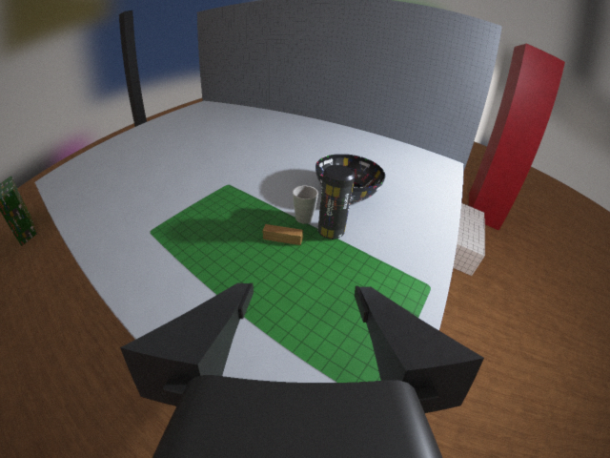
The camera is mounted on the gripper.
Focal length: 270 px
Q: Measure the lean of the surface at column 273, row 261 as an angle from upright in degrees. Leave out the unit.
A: 90
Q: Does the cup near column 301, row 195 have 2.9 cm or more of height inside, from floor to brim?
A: Yes
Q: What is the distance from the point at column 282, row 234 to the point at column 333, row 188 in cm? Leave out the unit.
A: 12.4
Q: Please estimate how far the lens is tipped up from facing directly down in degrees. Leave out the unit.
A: 49
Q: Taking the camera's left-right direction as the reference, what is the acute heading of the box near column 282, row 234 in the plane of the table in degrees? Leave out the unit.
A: 10
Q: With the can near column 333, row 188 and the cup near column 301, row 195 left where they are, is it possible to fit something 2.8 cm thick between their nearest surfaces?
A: No
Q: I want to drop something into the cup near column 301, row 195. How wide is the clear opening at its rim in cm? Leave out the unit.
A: 4.4
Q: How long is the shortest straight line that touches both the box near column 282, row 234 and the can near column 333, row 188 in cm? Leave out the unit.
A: 3.4
